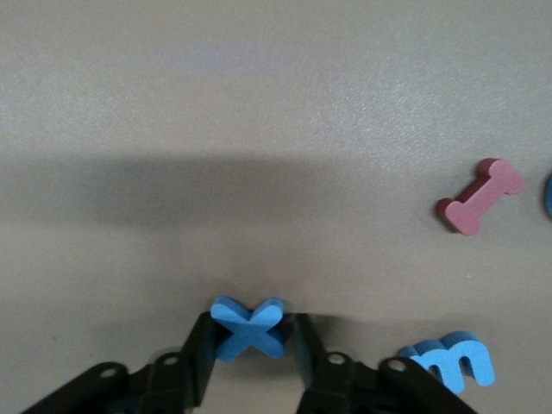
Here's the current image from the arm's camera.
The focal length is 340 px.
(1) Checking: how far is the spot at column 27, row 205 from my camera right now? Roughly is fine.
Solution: 15 cm
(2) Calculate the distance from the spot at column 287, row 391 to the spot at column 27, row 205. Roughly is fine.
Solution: 15 cm
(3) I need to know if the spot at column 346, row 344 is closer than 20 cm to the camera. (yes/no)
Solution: yes
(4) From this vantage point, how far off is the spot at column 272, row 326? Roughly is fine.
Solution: 14 cm
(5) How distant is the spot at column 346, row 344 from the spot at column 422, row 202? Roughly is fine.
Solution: 7 cm
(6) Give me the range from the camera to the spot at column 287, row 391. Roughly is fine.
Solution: 16 cm
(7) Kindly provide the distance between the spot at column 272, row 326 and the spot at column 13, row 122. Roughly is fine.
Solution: 14 cm
